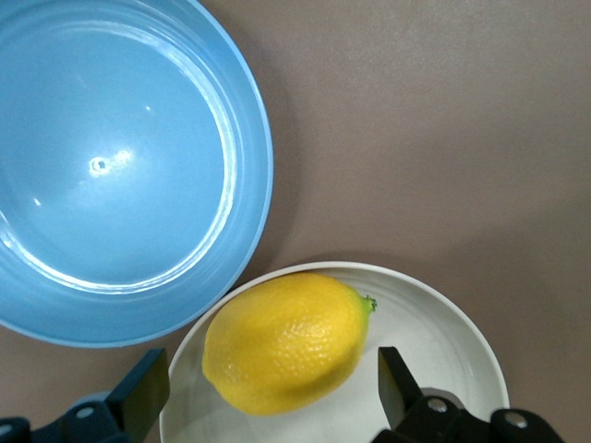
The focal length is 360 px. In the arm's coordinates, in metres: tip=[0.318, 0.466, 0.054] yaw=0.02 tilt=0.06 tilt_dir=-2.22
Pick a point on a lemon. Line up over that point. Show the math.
Lemon: at (283, 343)
Spot straight below the gripper: (274, 352)
Error right in the image ~ 0.004 m
Error up in the image ~ 0.007 m
Image right, in the arm's axes = (cos(yaw), sin(yaw)) = (cos(0.02), sin(0.02)) = (1.000, 0.020)
Image up, in the arm's axes = (-sin(yaw), cos(yaw)) = (-0.020, 1.000)
Move = error right * image right + error up * image up = 0.004 * (1.000, 0.020) + 0.007 * (-0.020, 1.000) = (0.004, 0.007) m
Goal = tip + move = (0.318, 0.466) + (0.004, 0.007) = (0.322, 0.473) m
Distance to move = sqrt(0.004**2 + 0.007**2) = 0.008 m
Already lined up (within 0.02 m)? 0.008 < 0.02, so yes
